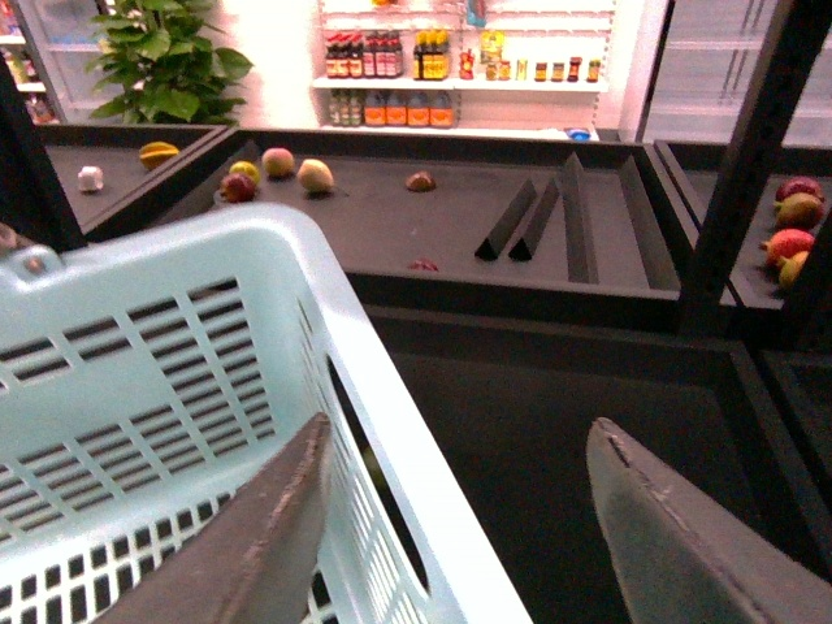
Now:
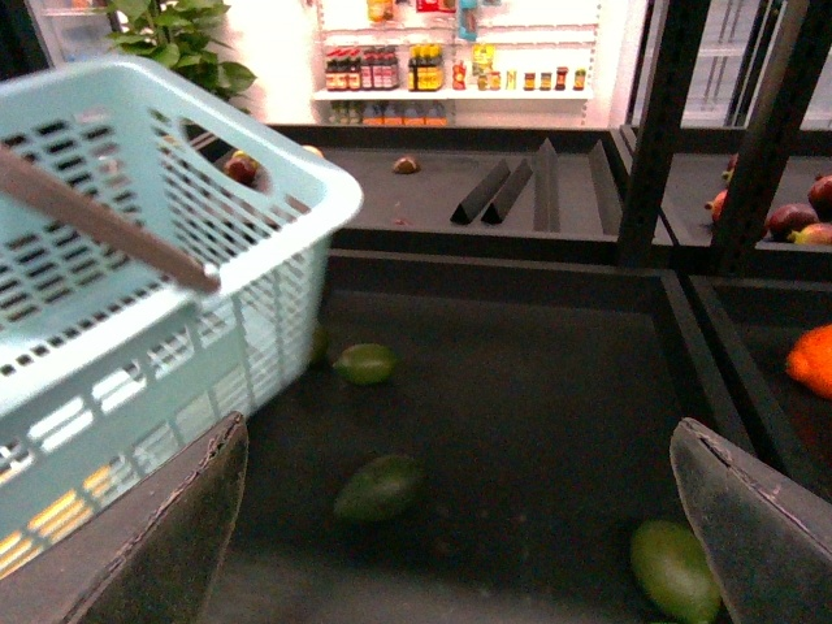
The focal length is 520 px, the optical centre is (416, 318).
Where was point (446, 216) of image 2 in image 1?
[470, 250]
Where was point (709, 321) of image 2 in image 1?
[794, 416]
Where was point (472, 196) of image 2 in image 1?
[499, 227]
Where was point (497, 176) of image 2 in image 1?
[523, 199]
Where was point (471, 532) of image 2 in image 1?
out of view
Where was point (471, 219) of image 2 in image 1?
[497, 253]
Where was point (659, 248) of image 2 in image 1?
[720, 309]
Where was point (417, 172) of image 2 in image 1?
[434, 189]
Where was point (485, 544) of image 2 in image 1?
out of view
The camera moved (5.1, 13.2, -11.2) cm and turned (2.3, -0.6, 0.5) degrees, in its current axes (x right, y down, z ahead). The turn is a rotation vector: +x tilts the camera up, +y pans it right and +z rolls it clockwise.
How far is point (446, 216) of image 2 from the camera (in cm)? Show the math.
In image 1: (470, 250)
Lens distortion: small
Corrected for the turn = (470, 250) rotated by (-2.3, 0.6, -0.5) degrees = (475, 271)
Parallax in y = 271 - 216 = 55 px
Pixels from centre = 271 - 318 = -47 px
Depth = (focal length * move down - pixels from centre * move ahead) / parallax = (520 * 13.2 - (-47) * (-11.2)) / 55 = (6864 - 526.4) / 55 = 6337.6 / 55 = 115.2 cm
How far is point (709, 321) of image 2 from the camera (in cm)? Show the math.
In image 1: (794, 416)
Lens distortion: small
Corrected for the turn = (794, 416) rotated by (-2.3, 0.6, -0.5) degrees = (807, 435)
Parallax in y = 435 - 321 = 114 px
Pixels from centre = 435 - 318 = 117 px
Depth = (focal length * move down - pixels from centre * move ahead) / parallax = (520 * 13.2 - 117 * (-11.2)) / 114 = (6864 - (-1310.4)) / 114 = 8174.4 / 114 = 71.7 cm
